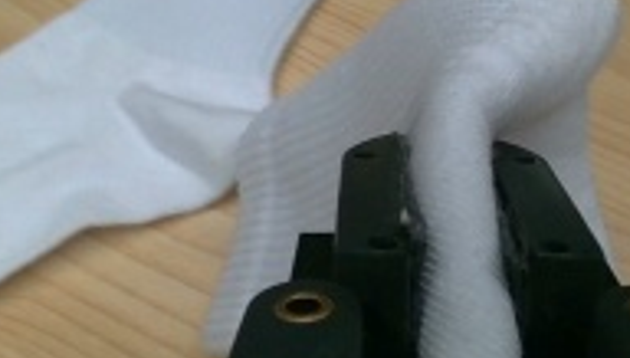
closest between point (x=251, y=241) and point (x=615, y=146): point (x=251, y=241)
lens-to-point (x=313, y=31) distance: 24.3 centimeters
distance from camera to point (x=211, y=41): 24.0 centimeters
point (x=566, y=64) depth (from camera): 11.4 centimeters
point (x=503, y=343) distance from viewpoint: 8.0 centimeters
